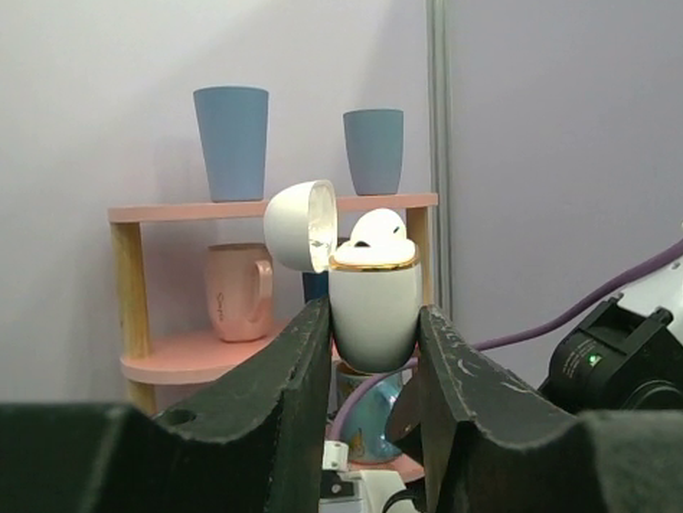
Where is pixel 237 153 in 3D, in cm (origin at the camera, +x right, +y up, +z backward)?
(-11.8, 11.8, -64.7)

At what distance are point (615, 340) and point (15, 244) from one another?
611 mm

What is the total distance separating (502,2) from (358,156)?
1.547 ft

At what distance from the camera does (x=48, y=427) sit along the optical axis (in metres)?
0.034

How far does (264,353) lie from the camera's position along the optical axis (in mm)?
107

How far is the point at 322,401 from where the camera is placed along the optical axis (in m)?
0.118

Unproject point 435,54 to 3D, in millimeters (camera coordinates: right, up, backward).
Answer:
(179, 383, -1045)

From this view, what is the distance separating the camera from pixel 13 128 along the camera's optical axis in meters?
0.630

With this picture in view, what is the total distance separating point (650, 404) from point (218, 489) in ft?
0.954

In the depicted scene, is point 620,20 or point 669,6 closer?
point 669,6

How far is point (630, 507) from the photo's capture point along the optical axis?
0.101 feet

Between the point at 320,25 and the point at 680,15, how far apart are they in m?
0.525

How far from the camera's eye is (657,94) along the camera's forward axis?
2.506ft

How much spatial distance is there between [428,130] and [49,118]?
655 millimetres

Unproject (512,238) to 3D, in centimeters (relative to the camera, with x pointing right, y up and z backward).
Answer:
(30.2, 3.2, -97.4)

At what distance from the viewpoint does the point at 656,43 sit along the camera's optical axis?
0.757 m

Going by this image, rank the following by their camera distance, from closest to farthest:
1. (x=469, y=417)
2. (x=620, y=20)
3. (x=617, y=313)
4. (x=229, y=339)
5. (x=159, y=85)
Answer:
1. (x=469, y=417)
2. (x=617, y=313)
3. (x=229, y=339)
4. (x=159, y=85)
5. (x=620, y=20)

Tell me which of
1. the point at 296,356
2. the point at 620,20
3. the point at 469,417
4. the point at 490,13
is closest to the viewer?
the point at 469,417

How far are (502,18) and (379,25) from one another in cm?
21.3

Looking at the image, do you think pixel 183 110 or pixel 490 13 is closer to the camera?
pixel 183 110

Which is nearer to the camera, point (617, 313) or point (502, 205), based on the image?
point (617, 313)

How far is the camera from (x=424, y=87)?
1054 millimetres

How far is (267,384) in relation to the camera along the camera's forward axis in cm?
9.1
